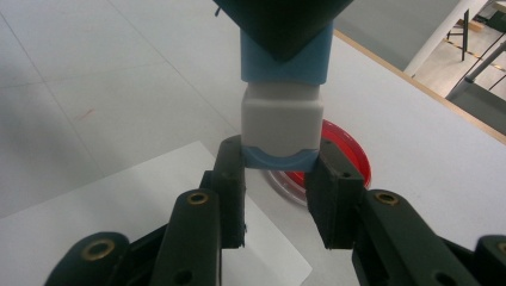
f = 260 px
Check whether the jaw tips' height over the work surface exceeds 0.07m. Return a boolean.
false

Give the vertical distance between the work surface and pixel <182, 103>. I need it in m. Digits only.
0.000

